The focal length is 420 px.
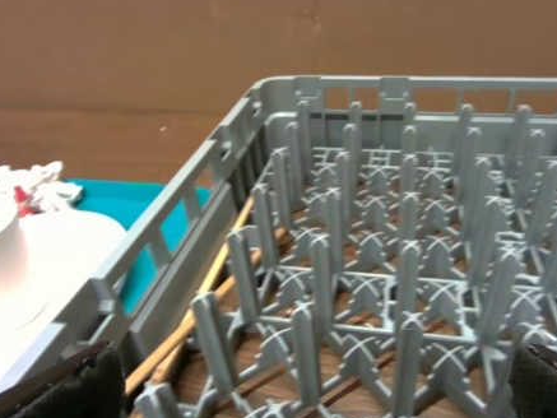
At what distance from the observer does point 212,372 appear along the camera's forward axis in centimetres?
24.6

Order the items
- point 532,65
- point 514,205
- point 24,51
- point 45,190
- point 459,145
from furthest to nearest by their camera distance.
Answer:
point 24,51 > point 532,65 > point 45,190 > point 459,145 > point 514,205

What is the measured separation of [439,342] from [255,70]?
48.4 cm

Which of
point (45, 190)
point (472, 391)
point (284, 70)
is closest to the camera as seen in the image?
point (472, 391)

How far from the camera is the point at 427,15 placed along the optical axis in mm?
512

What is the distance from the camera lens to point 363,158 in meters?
0.48

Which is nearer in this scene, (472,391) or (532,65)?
(472,391)

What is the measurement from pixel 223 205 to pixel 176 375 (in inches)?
5.53

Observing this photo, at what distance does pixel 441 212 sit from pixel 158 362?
0.842 ft

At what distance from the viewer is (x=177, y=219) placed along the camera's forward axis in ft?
1.40

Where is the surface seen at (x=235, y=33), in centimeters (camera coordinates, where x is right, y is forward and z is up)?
(-6.0, 60.0, 25.0)

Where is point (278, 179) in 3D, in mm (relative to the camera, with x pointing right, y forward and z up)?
(1, 348, 25)

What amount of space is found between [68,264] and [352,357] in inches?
10.81

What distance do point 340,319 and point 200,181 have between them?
0.887ft

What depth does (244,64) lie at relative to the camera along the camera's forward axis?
62.1cm

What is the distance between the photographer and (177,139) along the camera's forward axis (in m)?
0.61

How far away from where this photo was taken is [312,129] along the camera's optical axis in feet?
1.61

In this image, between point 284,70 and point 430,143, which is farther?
point 284,70

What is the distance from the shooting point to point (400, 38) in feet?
1.76

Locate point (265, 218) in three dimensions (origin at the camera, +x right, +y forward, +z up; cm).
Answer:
(-0.9, 30.9, -0.7)

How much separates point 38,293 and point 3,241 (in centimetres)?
6.3

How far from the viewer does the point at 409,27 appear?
526mm

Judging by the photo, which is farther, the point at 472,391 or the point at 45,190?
the point at 45,190
